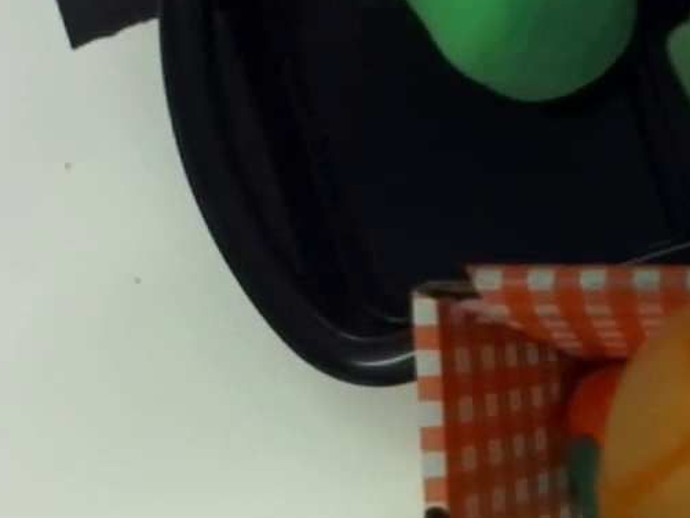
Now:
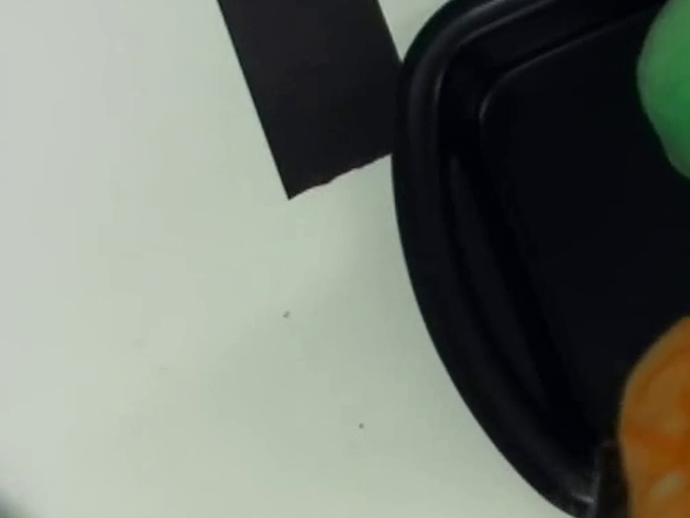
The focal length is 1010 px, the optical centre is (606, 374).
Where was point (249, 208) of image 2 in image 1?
[30, 58]
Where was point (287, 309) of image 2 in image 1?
[68, 160]
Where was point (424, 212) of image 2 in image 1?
[188, 64]
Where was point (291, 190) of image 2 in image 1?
[75, 39]
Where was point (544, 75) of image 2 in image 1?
out of view
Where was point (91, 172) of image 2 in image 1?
out of view
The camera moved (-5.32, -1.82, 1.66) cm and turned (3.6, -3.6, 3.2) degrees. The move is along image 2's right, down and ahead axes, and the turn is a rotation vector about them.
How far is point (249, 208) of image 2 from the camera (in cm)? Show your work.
In image 1: (30, 58)
Lens distortion: small
With the camera's turn undone = (30, 58) rotated by (-3.6, 3.6, -3.2) degrees = (106, 165)
Parallax in x = 106 - 249 = -143 px
Pixels from centre = 106 - 606 = -500 px
Depth = (focal length * move right - pixels from centre * move ahead) / parallax = (1010 * (-5.32) - (-500) * 1.66) / (-143) = (-5373.2 - (-830)) / (-143) = -4543.2 / (-143) = 31.8 cm
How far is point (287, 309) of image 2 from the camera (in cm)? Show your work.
In image 1: (68, 160)
Lens distortion: small
With the camera's turn undone = (68, 160) rotated by (-3.6, 3.6, -3.2) degrees = (143, 258)
Parallax in x = 143 - 287 = -144 px
Pixels from centre = 143 - 606 = -463 px
Depth = (focal length * move right - pixels from centre * move ahead) / parallax = (1010 * (-5.32) - (-463) * 1.66) / (-144) = (-5373.2 - (-768.58)) / (-144) = -4604.62 / (-144) = 32.0 cm
